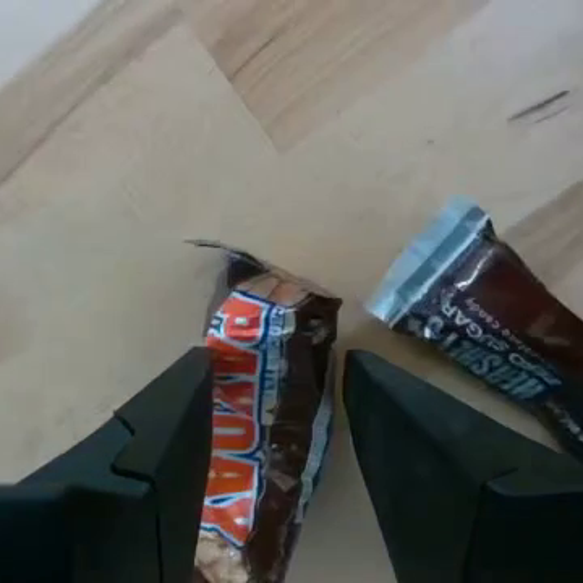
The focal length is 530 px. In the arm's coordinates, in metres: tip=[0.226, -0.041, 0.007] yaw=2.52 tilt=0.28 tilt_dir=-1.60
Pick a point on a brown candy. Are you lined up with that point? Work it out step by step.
Brown candy: at (263, 412)
Where the gripper would land: (294, 377)
Error right in the image ≈ -0.005 m
Error up in the image ≈ -0.006 m
Image right, in the arm's axes = (cos(yaw), sin(yaw)) = (cos(2.52), sin(2.52)) = (-0.813, 0.582)
Image up, in the arm's axes = (-sin(yaw), cos(yaw)) = (-0.582, -0.813)
Move = error right · image right + error up · image up = -0.005 · (-0.813, 0.582) + (-0.006) · (-0.582, -0.813) = (0.008, 0.002) m
Goal = tip + move = (0.226, -0.041) + (0.008, 0.002) = (0.234, -0.039) m
Distance to move = √(0.008² + 0.002²) = 0.008 m
Lined up (within 0.02 m)? 0.008 < 0.02, so yes
